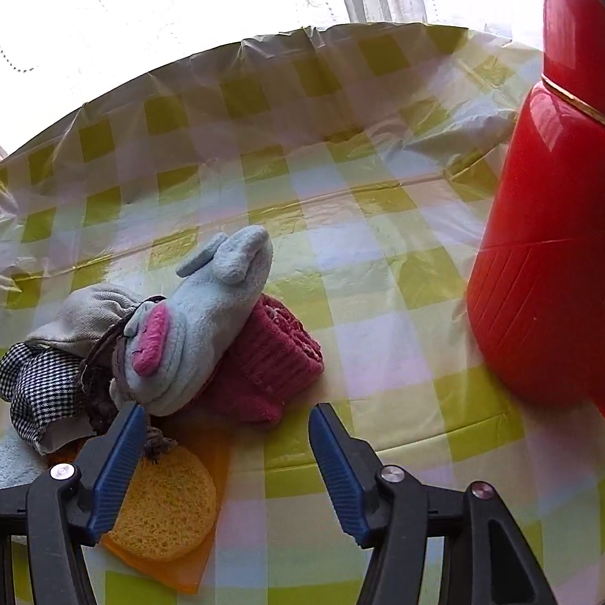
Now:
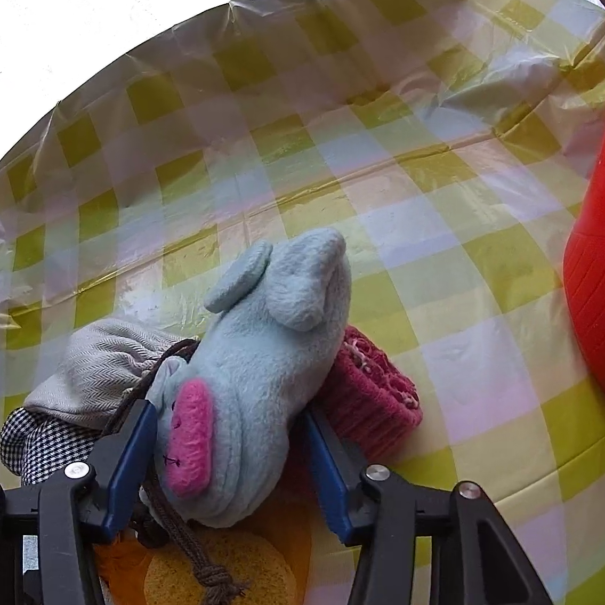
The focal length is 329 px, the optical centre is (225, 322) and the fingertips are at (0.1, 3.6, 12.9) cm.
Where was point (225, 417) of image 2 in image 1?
[175, 328]
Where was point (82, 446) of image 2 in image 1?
[70, 371]
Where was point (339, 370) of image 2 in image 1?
[255, 315]
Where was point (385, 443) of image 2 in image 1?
[286, 376]
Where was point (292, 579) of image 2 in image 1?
[212, 485]
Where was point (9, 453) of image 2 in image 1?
[4, 379]
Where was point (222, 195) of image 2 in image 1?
[206, 204]
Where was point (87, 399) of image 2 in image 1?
[82, 329]
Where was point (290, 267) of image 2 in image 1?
[231, 247]
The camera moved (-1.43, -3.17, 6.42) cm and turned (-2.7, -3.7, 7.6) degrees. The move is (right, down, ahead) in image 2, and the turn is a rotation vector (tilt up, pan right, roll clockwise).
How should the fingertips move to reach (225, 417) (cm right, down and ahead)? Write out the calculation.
Match in image 1: (175, 328)
Lens distortion: small
Without the rotation = (175, 328) rotated by (2.7, 3.7, -7.6) degrees = (197, 318)
Parallax in y = 318 - 417 = -99 px
Pixels from centre = 318 - 322 = -4 px
Depth = (focal length × move down - pixels from centre × move ahead) / parallax = (329 × (-3.17) - (-4) × 6.42) / (-99) = (-1042.93 - (-25.68)) / (-99) = -1017.25 / (-99) = 10.3 cm
Right of the camera = (x - centre x) × depth / focal length = (225 - 225) × 10.3 / 329 = 0.0 cm
Down from the camera = (y - centre y) × depth / focal length = (417 - 322) × 10.3 / 329 = 3.0 cm
From the fingertips = (right, down, depth) - fingertips = (0.0, 3.0, 10.3) - (0.1, 3.6, 12.9) = (-0.1, -0.6, -2.6) cm
Between the fingers? maybe
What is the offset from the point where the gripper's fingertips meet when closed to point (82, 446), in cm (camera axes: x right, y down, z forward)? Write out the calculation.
Match in image 1: (70, 371)
Lens distortion: too large to triangulate
Depth ≈ 16.0 cm
Right of the camera ≈ -7.8 cm
Down from the camera ≈ 6.8 cm
From the fingertips = (right, down, depth) - fingertips = (-7.8, 6.8, 16.0) - (0.1, 3.6, 12.9) = (-7.9, 3.2, 3.1) cm
Between the fingers? no
